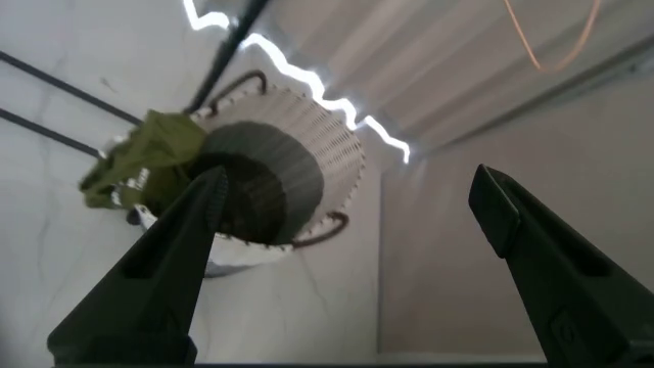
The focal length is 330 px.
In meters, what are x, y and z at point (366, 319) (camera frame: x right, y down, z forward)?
(0.150, 0.502, 1.226)

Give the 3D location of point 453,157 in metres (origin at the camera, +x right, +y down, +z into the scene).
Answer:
(0.516, -0.109, 1.337)

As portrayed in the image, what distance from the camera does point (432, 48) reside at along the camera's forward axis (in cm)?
121.6

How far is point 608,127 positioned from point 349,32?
900 millimetres

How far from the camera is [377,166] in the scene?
1.582 metres

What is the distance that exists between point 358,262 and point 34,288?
38.30 inches

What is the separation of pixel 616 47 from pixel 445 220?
811mm

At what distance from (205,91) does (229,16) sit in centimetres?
69.1

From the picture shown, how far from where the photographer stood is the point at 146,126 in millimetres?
483

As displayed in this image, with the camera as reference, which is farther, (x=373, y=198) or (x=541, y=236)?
(x=373, y=198)

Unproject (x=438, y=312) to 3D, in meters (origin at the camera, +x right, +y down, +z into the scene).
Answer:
(0.378, 0.427, 1.100)

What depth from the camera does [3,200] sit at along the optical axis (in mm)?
727

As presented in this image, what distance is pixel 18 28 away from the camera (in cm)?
85.7

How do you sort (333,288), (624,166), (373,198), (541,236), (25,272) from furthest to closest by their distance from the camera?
(373,198) > (333,288) > (624,166) > (25,272) > (541,236)

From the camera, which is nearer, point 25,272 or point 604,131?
point 25,272

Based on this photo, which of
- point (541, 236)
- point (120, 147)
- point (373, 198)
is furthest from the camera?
point (373, 198)

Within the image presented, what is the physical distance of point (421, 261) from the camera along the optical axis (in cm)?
122.9

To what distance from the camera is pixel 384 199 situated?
1487 millimetres

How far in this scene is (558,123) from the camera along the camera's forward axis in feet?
3.604

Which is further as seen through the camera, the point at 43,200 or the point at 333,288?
the point at 333,288

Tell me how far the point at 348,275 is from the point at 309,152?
564 mm

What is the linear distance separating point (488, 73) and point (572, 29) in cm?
27.8

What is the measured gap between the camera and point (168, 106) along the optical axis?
103.7 centimetres
